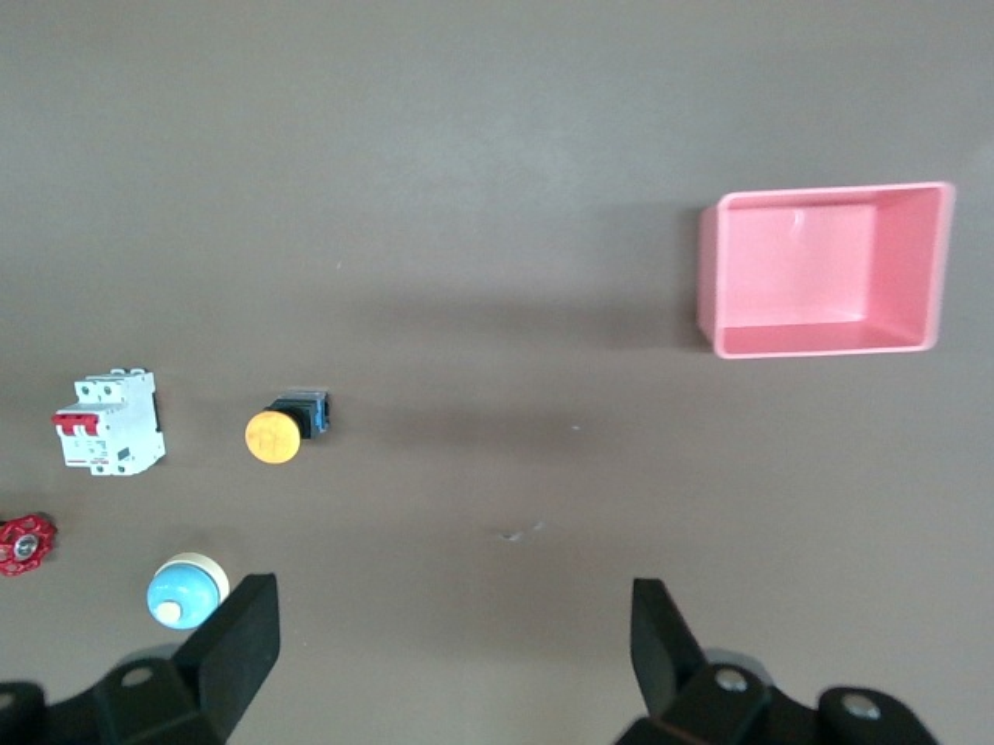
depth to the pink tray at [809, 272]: 45.9 cm.
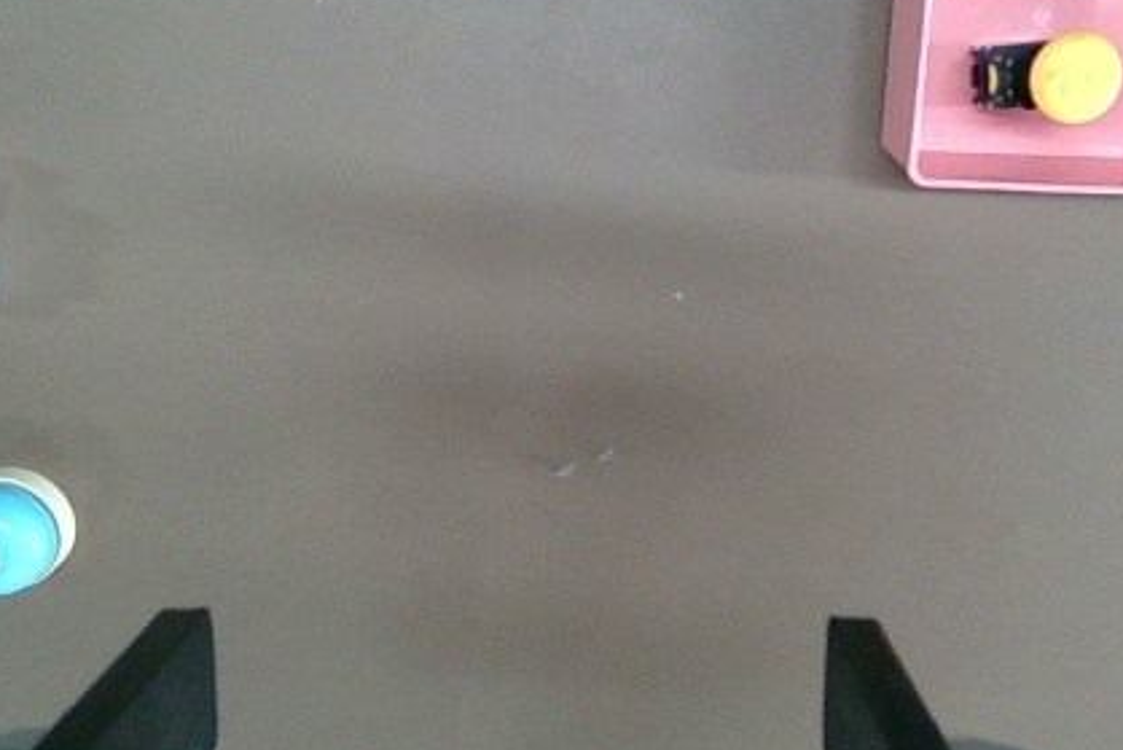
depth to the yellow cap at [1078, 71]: 43.5 cm.
